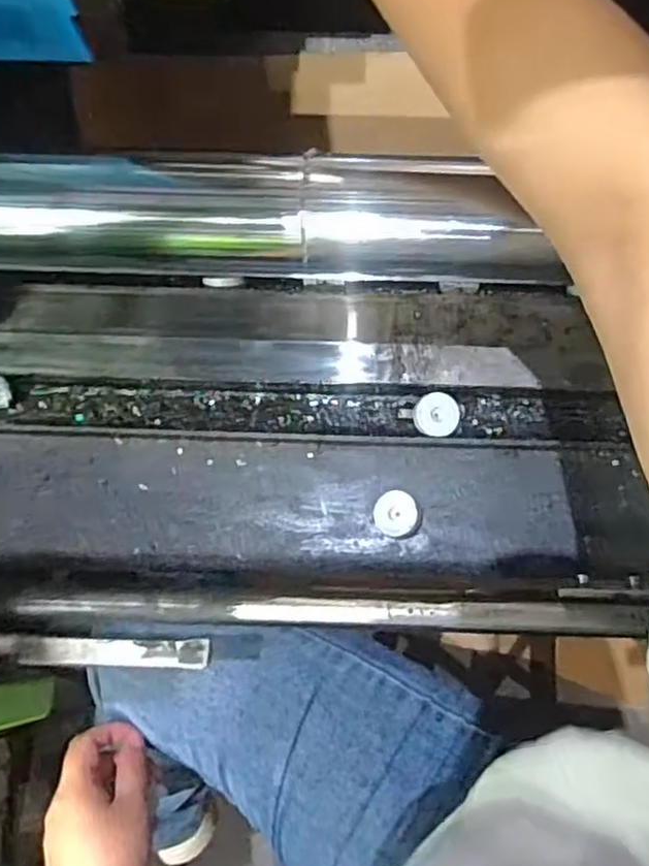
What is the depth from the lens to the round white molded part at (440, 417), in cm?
46.8
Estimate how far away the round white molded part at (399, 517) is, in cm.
45.2
